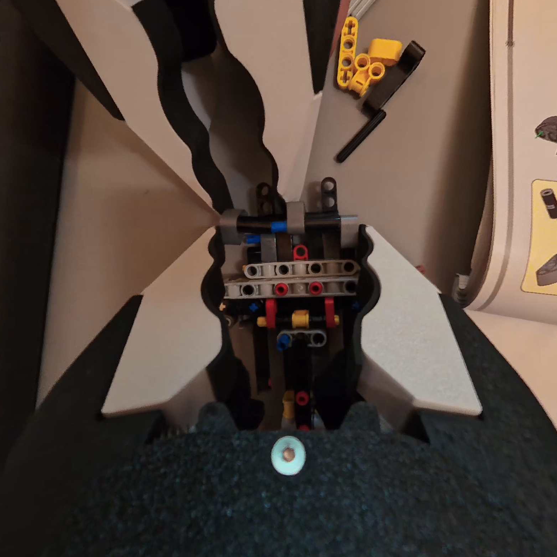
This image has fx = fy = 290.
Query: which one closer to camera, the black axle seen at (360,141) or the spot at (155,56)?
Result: the spot at (155,56)
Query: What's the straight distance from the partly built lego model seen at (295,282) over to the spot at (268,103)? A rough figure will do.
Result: approximately 7 cm
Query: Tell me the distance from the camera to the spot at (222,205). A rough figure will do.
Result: approximately 14 cm
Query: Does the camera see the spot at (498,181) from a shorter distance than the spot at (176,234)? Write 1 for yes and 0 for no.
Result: 1
